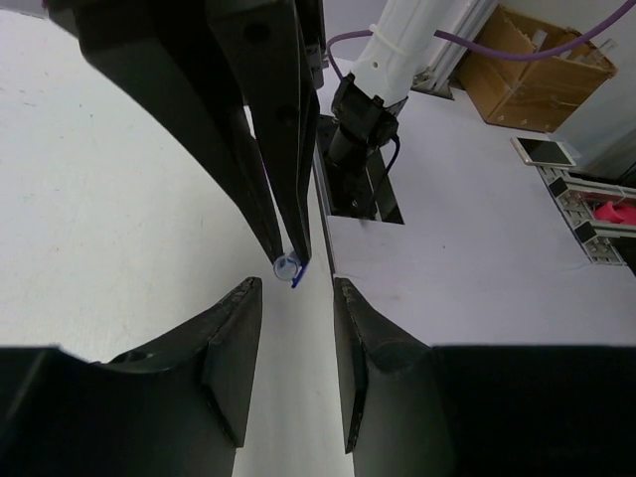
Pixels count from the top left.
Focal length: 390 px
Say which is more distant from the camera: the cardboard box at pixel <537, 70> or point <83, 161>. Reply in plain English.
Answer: Of the cardboard box at pixel <537, 70> and point <83, 161>, the more remote from the camera is the cardboard box at pixel <537, 70>.
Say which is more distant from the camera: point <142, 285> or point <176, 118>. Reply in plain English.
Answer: Of point <142, 285> and point <176, 118>, the more remote from the camera is point <142, 285>.
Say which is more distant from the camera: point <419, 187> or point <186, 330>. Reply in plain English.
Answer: Of point <419, 187> and point <186, 330>, the more remote from the camera is point <419, 187>.
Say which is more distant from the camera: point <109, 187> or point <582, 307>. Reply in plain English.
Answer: Of point <109, 187> and point <582, 307>, the more remote from the camera is point <582, 307>.
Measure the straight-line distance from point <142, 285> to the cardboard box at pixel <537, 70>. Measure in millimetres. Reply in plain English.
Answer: Measured point to point, point <142, 285> and the cardboard box at pixel <537, 70> are 773mm apart.
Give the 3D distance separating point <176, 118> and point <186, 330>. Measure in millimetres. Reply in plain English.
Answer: The Euclidean distance from point <176, 118> to point <186, 330> measures 68mm.
